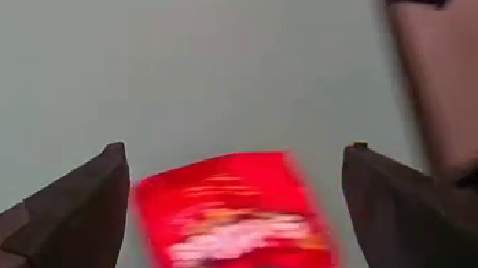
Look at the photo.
1. Does the ray from the fingers go within 2 inches of the red packet?
(A) No (B) Yes
A
2. What distance separates the red packet from the camera?
(A) 13 inches (B) 8 inches
B
